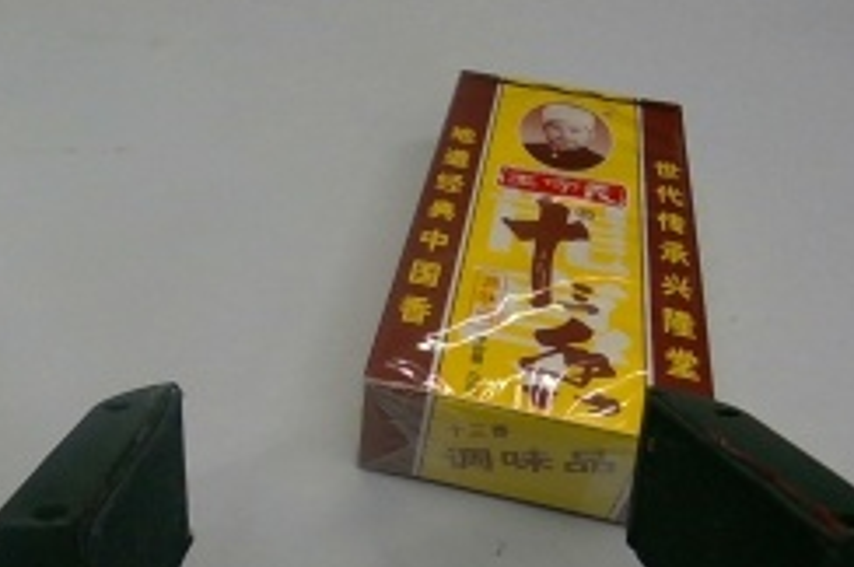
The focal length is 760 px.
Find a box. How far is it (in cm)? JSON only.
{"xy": [544, 316], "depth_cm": 13.8}
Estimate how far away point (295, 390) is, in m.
0.157
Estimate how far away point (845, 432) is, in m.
0.155
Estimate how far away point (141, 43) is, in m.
0.259
